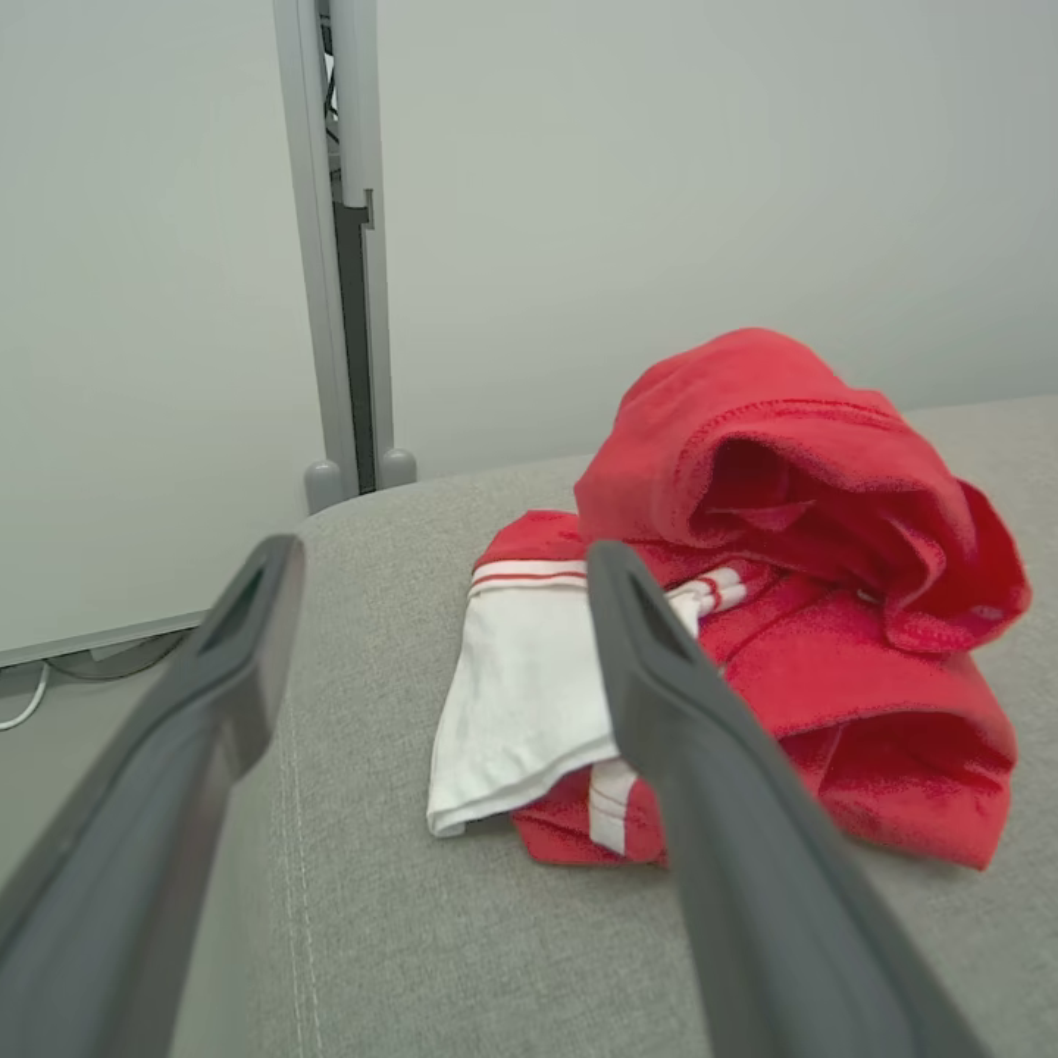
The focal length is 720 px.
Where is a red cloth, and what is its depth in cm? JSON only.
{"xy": [760, 468], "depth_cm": 21.7}
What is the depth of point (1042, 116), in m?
0.767
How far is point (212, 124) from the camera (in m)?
0.563
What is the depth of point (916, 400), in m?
0.957
